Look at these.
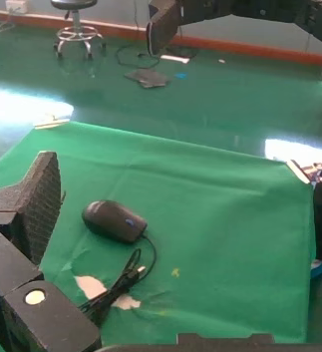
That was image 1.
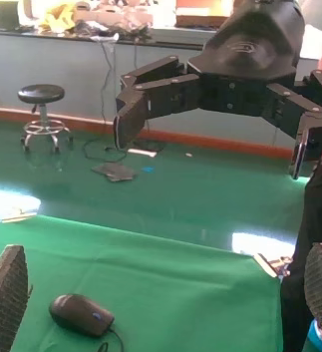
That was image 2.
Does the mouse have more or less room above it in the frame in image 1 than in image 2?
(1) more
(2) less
2
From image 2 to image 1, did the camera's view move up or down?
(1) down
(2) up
1
